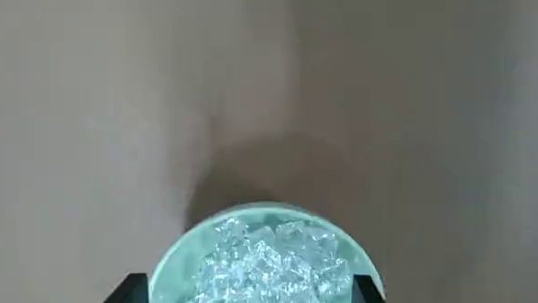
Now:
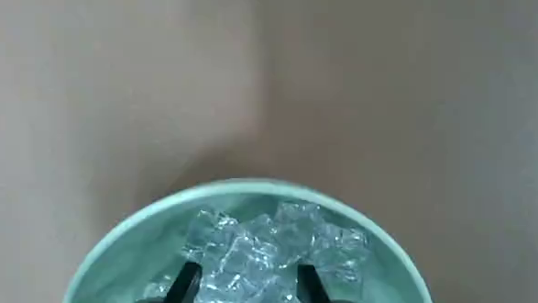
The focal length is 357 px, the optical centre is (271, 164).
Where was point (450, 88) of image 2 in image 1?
[405, 138]
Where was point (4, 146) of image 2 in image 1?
[95, 177]
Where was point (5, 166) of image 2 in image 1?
[95, 191]
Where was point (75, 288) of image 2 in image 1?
[158, 273]
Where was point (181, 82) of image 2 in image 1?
[218, 134]
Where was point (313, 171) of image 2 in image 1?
[309, 195]
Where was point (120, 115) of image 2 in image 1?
[176, 156]
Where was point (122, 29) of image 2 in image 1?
[179, 99]
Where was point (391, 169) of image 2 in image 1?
[364, 193]
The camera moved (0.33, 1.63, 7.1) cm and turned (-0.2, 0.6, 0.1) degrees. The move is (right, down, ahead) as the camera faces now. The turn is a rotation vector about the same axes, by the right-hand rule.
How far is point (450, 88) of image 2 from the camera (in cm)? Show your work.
Same point in image 1: (405, 138)
Lens distortion: small
Corrected for the turn = (405, 138) rotated by (0.2, -0.6, -0.1) degrees = (401, 137)
Shift in x = 401 - 450 = -49 px
Pixels from centre = 401 - 271 = 130 px
Depth = (focal length * move right - pixels from centre * move ahead) / shift = (357 * 0.33 - 130 * 7.1) / (-49) = (117.81 - 923) / (-49) = -805.19 / (-49) = 16.4 cm
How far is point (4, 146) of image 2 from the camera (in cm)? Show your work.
Same point in image 1: (95, 177)
Lens distortion: small
Corrected for the turn = (95, 177) rotated by (0.2, -0.6, -0.1) degrees = (90, 176)
Shift in x = 90 - 4 = 86 px
Pixels from centre = 90 - 271 = -181 px
Depth = (focal length * move right - pixels from centre * move ahead) / shift = (357 * 0.33 - (-181) * 7.1) / 86 = (117.81 - (-1285.1)) / 86 = 1402.91 / 86 = 16.3 cm
